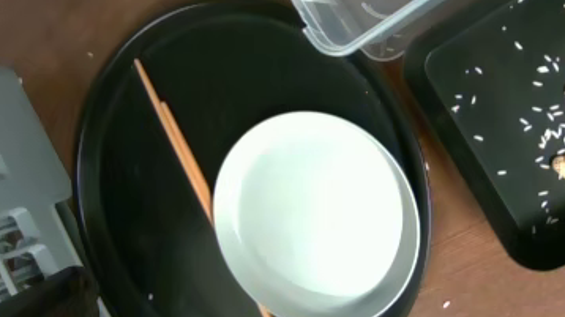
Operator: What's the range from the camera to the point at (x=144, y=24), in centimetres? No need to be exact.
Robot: 48
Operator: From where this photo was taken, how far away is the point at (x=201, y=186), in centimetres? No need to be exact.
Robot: 50
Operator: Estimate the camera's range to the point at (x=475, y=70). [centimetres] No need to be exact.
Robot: 37
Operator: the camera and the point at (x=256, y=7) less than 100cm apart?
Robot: Yes.
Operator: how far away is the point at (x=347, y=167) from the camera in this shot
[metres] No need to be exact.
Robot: 0.43
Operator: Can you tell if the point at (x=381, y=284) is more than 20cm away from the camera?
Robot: Yes.
